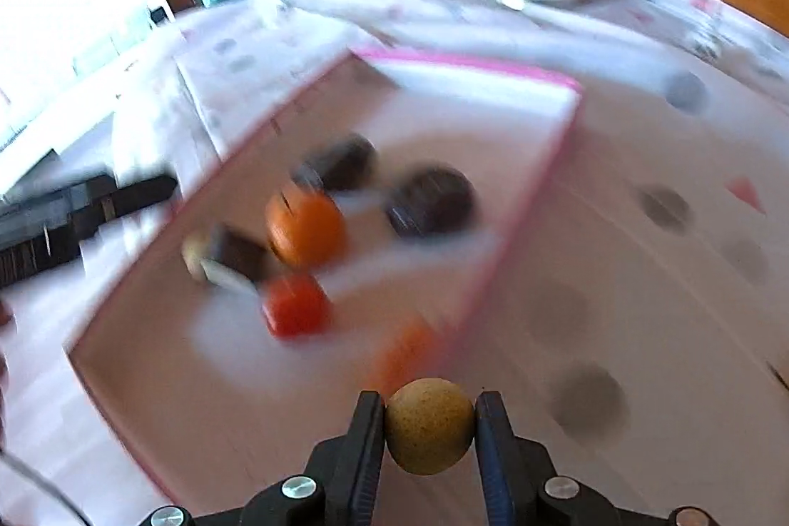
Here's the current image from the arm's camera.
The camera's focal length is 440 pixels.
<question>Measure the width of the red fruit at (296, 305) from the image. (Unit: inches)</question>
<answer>1.2</answer>
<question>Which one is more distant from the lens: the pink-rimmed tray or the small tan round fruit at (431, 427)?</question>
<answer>pink-rimmed tray</answer>
